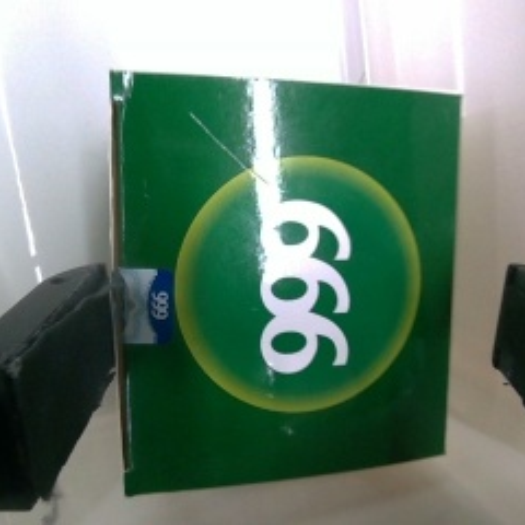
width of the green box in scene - 0.063 m.
